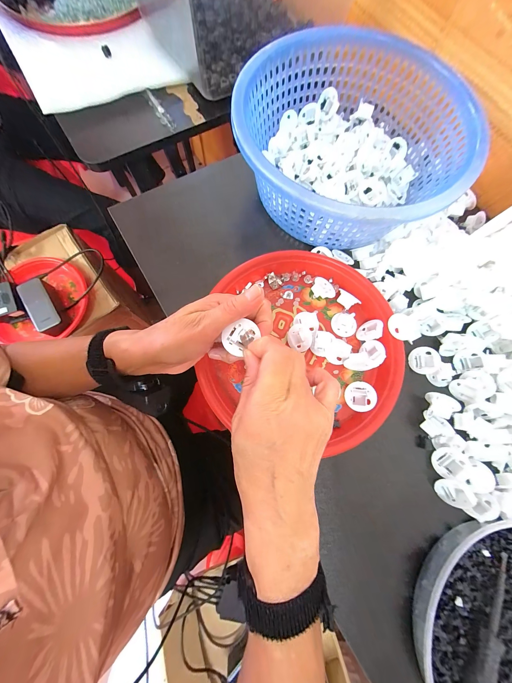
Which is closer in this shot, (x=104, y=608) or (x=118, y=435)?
(x=104, y=608)

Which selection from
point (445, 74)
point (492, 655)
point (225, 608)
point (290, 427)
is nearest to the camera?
point (290, 427)

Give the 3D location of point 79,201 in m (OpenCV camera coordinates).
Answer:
(-0.476, -0.379, 0.614)

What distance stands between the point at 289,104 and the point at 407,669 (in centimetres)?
67.6

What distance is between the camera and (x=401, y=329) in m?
0.271

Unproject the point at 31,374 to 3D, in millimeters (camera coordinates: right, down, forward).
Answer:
(-239, 36, 242)

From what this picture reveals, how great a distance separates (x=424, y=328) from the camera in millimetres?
301

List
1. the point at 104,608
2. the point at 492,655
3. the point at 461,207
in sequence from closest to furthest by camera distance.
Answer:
the point at 104,608, the point at 492,655, the point at 461,207

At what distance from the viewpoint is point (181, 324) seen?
0.187m

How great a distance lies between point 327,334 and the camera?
279 millimetres

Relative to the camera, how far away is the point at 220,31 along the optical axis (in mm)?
369

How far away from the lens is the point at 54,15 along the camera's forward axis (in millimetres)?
387

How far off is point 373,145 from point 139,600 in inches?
24.97

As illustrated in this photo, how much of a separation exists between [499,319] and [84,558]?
489mm

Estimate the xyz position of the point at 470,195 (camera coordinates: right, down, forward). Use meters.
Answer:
(0.317, -0.215, 0.336)

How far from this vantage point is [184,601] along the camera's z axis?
1.642ft

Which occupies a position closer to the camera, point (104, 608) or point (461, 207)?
point (104, 608)

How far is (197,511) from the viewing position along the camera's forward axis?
1.352 feet

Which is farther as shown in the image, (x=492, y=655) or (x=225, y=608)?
(x=225, y=608)

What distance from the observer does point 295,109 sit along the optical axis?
1.099 feet

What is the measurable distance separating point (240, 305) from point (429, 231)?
0.307 meters

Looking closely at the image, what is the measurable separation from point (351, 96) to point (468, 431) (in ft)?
1.579

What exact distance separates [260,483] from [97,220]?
797 millimetres
